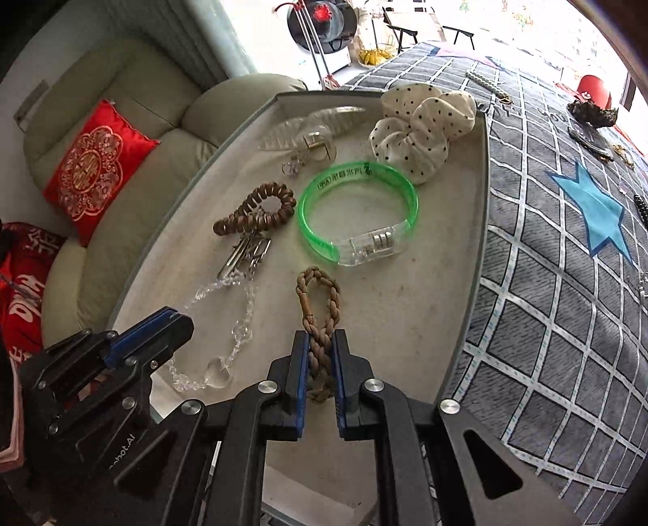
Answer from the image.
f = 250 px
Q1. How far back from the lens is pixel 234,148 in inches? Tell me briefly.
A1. The depth is 7.9in.

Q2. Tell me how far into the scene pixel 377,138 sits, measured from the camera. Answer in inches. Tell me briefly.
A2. It's roughly 6.2in from the lens.

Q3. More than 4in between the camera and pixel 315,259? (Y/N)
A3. Y

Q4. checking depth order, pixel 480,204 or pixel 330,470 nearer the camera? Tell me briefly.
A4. Pixel 330,470 sits closer.

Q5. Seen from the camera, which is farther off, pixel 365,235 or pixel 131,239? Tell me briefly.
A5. It's pixel 131,239.

